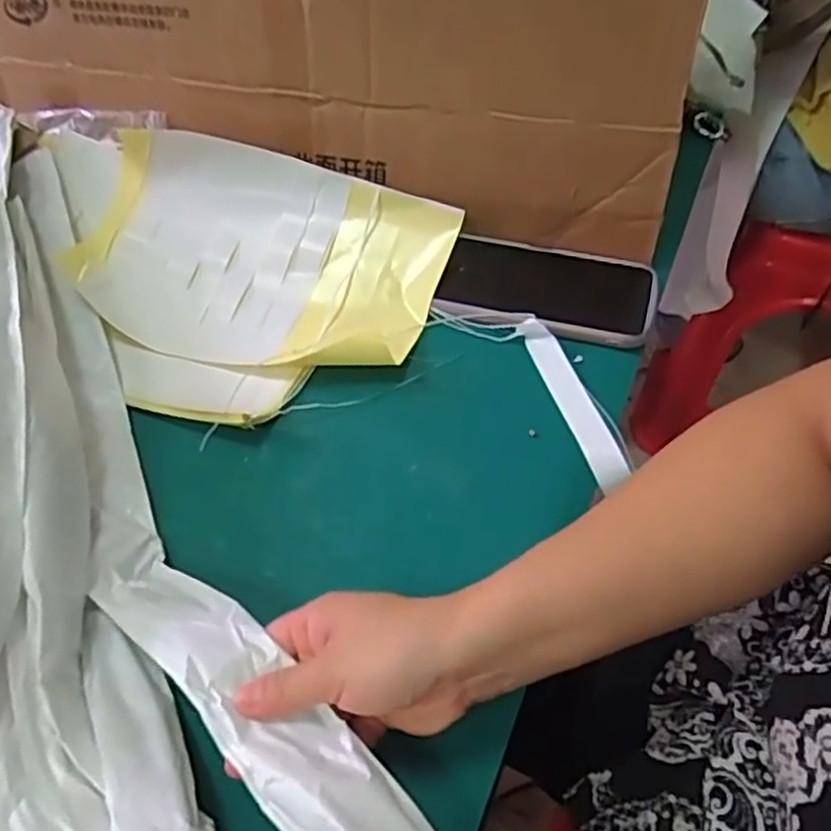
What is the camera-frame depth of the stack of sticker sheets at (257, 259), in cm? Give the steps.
Edge pixels: (60, 259), (448, 259)
Physical size across the line of sight ≈ 28.1 cm
Size in the image = 448 − 60 = 388 px
Focal length ≈ 720 px
Depth = focal length × physical size / size in the image = 720 × 28.1 / 388 = 52.1 cm
